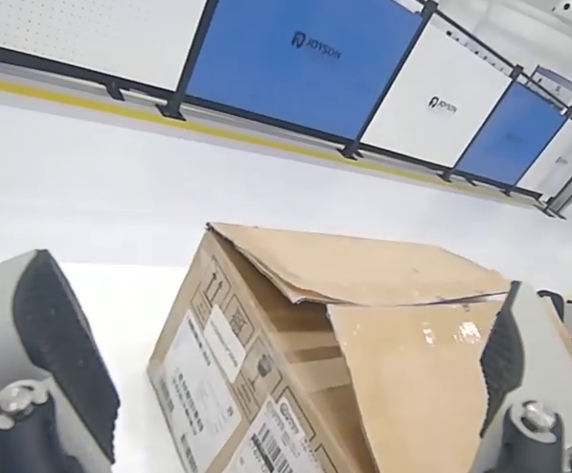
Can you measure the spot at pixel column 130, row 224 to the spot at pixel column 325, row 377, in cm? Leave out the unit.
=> 144.0
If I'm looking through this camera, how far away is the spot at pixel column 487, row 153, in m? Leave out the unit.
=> 4.187
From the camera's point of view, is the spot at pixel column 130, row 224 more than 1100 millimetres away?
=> yes
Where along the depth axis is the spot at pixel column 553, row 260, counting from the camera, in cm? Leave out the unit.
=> 378.4
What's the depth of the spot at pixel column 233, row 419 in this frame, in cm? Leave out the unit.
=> 29.7
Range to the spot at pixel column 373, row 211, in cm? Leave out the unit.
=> 277.8
